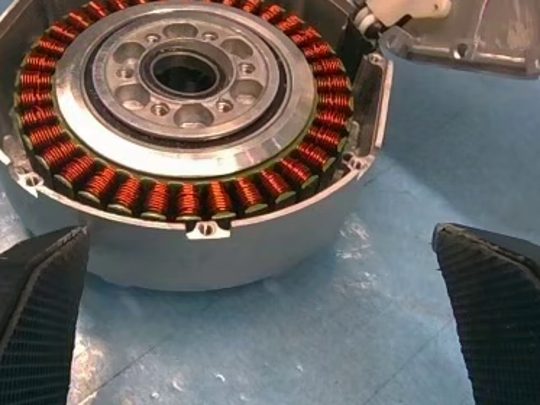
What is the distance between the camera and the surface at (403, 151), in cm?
It's about 17.3 cm away.
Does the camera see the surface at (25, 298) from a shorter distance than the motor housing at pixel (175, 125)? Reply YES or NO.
YES.
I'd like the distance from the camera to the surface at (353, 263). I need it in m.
Roughly 0.150 m.
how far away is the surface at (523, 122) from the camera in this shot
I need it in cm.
Maybe 18.6 cm.
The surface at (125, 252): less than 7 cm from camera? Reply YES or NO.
NO.
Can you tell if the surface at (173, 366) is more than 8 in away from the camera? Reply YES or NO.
NO.
